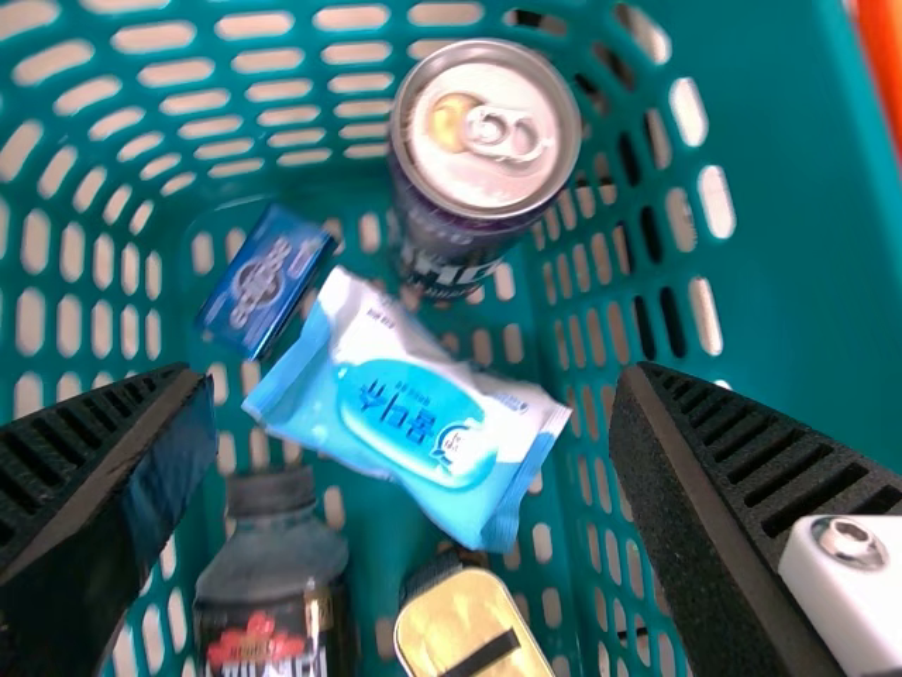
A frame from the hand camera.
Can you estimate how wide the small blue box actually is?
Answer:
Close to 3.9 centimetres.
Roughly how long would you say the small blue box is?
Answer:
I'd put the small blue box at 7.6 centimetres.
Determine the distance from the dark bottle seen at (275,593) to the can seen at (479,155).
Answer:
Best guess: 19.1 centimetres.
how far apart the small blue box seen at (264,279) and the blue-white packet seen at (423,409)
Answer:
About 10.6 centimetres.
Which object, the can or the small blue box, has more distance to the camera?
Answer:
Probably the small blue box.
